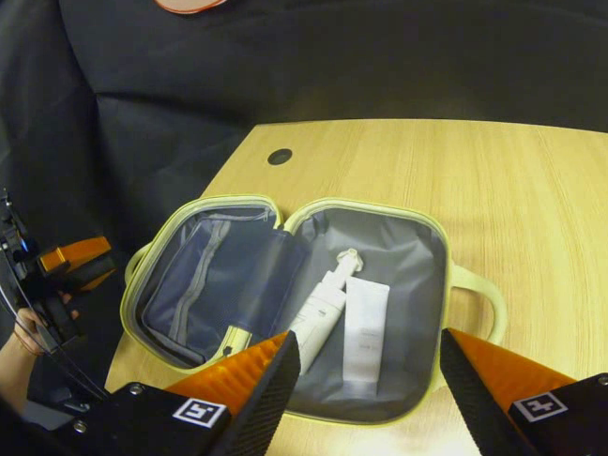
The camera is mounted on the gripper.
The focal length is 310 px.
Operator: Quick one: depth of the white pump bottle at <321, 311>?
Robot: The white pump bottle at <321, 311> sits about 33.3 cm away.
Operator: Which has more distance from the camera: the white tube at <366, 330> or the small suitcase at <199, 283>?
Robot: That's the small suitcase.
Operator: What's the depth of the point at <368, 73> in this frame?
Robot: 46.3 cm from the camera.
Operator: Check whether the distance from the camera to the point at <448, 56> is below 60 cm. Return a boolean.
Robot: true
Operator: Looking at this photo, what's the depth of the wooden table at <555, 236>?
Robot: Around 32.4 cm.
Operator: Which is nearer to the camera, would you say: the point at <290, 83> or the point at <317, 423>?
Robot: The point at <317, 423> is closer.
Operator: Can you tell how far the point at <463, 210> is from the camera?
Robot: 41.2 cm or so.
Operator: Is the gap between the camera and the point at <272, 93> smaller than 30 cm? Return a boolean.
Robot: false
